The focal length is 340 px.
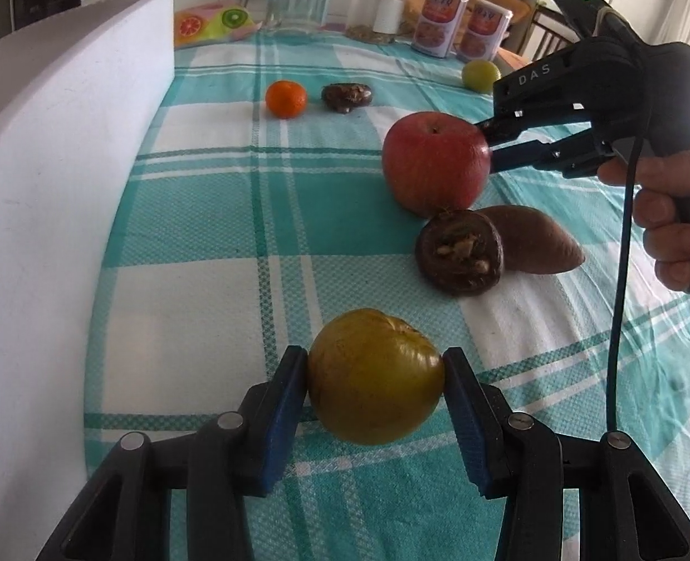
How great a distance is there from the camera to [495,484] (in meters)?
0.060

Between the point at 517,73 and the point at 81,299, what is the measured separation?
0.794 feet

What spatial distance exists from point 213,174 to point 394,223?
11.8 cm

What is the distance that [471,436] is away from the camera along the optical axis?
0.078 metres

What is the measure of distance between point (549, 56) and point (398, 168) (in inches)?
4.10

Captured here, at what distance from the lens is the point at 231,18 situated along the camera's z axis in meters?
0.332

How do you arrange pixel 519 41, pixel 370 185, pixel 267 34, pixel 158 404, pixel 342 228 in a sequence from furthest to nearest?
pixel 519 41 → pixel 267 34 → pixel 370 185 → pixel 342 228 → pixel 158 404

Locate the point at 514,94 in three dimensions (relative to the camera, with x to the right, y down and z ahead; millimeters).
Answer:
(85, -95, 141)

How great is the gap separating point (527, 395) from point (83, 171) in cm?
24.4

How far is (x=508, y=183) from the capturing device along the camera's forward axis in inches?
9.88

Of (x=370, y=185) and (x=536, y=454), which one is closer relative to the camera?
(x=536, y=454)

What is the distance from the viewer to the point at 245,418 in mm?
79

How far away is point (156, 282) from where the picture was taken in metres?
0.151

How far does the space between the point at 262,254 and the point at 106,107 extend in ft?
0.411

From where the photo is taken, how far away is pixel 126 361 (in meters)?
0.126

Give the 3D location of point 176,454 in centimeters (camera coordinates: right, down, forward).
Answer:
(-4.2, 4.3, 7.0)

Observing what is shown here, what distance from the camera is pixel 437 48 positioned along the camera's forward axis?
0.426 m

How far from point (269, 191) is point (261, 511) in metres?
0.168

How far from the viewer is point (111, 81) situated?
0.442ft

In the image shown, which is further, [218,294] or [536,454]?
[218,294]

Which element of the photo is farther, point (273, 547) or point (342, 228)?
point (342, 228)

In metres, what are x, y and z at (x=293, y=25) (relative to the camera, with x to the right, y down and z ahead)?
(-0.079, -0.349, 0.378)

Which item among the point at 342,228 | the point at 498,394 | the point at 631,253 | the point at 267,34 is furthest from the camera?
the point at 267,34
